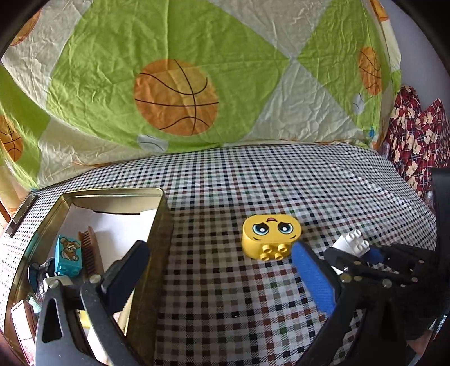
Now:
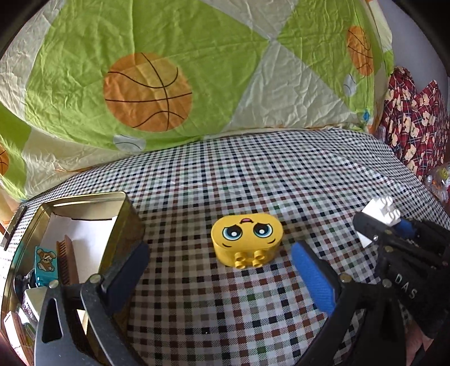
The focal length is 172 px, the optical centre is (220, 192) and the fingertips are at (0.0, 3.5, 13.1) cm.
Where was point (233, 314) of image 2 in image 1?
[259, 299]
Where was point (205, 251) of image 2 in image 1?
[232, 245]
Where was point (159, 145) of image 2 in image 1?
[181, 148]
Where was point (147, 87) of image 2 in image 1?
[177, 93]
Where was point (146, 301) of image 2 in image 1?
[178, 289]
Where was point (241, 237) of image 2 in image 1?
[268, 232]
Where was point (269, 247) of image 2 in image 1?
[291, 241]
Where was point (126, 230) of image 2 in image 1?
[162, 224]
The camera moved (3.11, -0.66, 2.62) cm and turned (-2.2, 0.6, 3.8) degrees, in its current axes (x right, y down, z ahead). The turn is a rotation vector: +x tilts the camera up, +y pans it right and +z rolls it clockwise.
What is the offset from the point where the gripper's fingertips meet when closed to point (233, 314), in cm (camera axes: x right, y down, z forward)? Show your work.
Match in image 1: (259, 299)
Lens distortion: too large to triangulate
Depth: about 11.5 cm
Right of the camera: about 1.1 cm
Down from the camera: about 10.0 cm
From the fingertips = (right, down, depth) - fingertips = (1.1, 10.0, 11.5) - (0.0, 3.5, 13.1) = (1.1, 6.5, -1.6) cm
Would the fingertips close on that exact spot? no
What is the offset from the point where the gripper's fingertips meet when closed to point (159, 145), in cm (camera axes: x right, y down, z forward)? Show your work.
Match in image 1: (181, 148)
Lens distortion: too large to triangulate
Depth: about 32.8 cm
Right of the camera: about -12.4 cm
Down from the camera: about -9.6 cm
From the fingertips = (right, down, depth) - fingertips = (-12.4, -9.6, 32.8) - (0.0, 3.5, 13.1) = (-12.4, -13.1, 19.7) cm
Would the fingertips close on that exact spot? no
